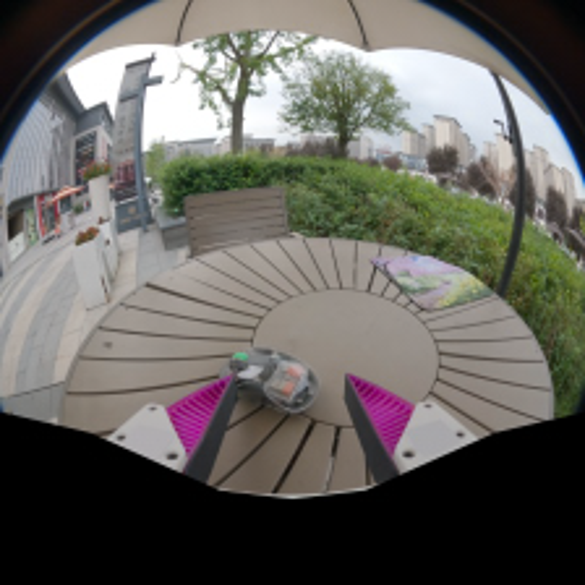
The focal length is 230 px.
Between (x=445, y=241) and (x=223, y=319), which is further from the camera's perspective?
(x=445, y=241)

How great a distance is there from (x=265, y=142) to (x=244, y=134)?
1.820 ft

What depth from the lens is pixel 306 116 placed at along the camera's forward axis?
4337 millimetres

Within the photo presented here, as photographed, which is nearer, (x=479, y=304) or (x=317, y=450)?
(x=317, y=450)

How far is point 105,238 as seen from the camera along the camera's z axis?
2.057 m

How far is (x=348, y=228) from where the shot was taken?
2.222m

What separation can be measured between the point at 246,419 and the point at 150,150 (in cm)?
562.7

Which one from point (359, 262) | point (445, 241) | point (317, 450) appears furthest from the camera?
point (445, 241)

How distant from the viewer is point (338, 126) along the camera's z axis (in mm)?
4470

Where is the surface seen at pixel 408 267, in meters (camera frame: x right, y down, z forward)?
(0.269, -0.056, 0.481)

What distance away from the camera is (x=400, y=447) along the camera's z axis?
6.4 centimetres

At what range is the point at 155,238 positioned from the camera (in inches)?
131.52

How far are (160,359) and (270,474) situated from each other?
0.198 metres

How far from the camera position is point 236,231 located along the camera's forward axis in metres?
1.020

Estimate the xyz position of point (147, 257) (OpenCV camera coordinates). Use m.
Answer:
(-2.002, -0.475, 2.665)

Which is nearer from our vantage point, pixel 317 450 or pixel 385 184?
pixel 317 450

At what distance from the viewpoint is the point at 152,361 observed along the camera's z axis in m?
0.246

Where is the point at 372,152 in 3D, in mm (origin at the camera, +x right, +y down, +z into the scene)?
(2060, -3609, 4877)

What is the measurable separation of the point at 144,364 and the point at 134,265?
2.958 m

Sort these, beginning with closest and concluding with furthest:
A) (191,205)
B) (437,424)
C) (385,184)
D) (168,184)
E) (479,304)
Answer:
(437,424)
(479,304)
(191,205)
(385,184)
(168,184)

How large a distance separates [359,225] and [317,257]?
1810mm

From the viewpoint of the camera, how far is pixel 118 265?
2493 mm

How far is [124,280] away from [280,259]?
2.512 m
